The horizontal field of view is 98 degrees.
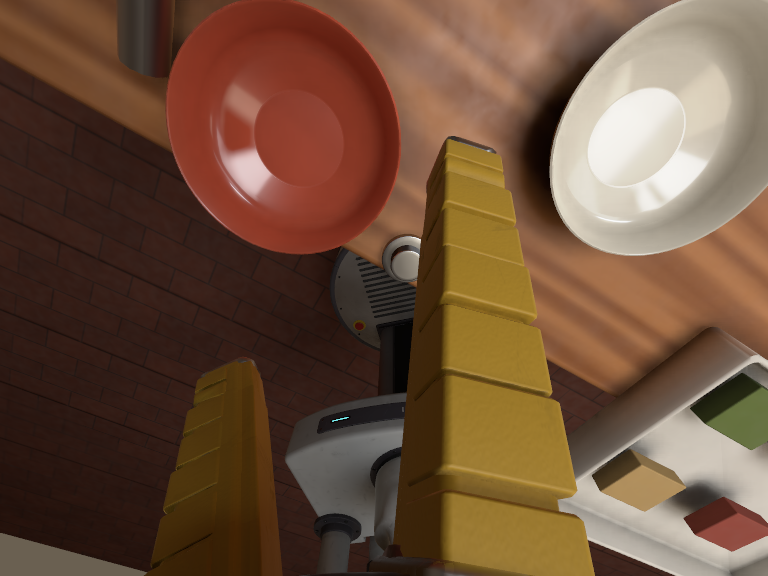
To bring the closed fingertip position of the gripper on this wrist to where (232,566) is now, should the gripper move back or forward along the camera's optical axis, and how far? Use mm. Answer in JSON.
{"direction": "back", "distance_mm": 69}

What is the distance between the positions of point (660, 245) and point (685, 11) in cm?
17.8

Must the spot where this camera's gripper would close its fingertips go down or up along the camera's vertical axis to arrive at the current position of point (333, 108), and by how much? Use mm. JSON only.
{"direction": "up", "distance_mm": 183}

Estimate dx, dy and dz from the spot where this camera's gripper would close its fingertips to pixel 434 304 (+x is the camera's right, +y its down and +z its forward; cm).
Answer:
(0.5, -1.9, -8.2)

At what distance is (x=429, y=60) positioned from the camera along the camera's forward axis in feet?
0.96

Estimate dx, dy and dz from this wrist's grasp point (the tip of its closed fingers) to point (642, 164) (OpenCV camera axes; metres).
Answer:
(0.242, -0.139, 0.181)

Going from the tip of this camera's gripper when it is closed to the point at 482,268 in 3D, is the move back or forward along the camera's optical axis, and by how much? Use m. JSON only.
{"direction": "back", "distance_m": 0.080}

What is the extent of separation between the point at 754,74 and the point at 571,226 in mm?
174

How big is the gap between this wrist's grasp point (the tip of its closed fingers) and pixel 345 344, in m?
1.53

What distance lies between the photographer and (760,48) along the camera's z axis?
9.99 inches

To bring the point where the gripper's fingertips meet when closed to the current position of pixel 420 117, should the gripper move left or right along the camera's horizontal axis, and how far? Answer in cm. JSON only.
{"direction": "right", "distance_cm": 3.0}

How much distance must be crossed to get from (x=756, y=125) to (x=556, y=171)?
0.518 feet

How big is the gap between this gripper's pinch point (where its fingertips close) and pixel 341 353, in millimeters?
1567

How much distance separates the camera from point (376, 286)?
1202 mm

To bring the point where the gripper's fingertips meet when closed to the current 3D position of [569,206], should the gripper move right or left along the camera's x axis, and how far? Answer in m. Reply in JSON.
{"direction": "right", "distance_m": 0.175}

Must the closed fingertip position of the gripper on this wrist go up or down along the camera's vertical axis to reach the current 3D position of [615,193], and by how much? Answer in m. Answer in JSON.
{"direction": "up", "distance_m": 0.114}

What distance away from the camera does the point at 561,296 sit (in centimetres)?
39.7

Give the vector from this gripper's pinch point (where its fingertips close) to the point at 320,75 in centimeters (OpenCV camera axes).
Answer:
(-5.8, -20.3, 14.8)

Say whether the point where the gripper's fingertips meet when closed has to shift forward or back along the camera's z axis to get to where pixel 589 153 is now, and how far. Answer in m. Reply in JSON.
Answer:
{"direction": "forward", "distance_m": 0.177}

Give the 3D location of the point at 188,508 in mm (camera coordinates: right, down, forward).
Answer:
(-49, 55, 84)
